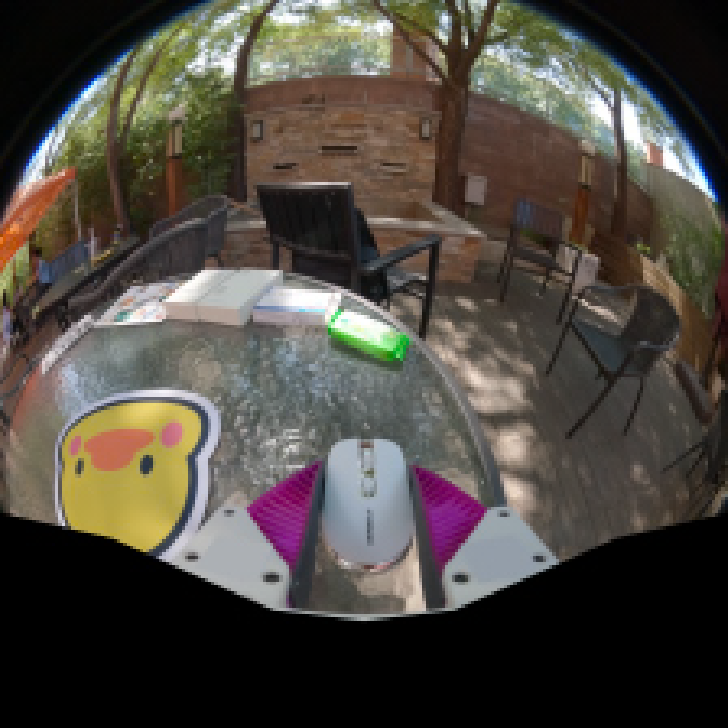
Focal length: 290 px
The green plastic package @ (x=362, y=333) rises 1.7 cm from the work surface.
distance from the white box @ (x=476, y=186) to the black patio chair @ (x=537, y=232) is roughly 192.1 cm
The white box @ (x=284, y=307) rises 1.6 cm from the work surface.
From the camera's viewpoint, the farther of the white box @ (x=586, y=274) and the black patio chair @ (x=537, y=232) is the white box.
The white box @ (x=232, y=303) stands 2.5 cm high.
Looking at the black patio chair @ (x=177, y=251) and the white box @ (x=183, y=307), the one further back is the black patio chair.
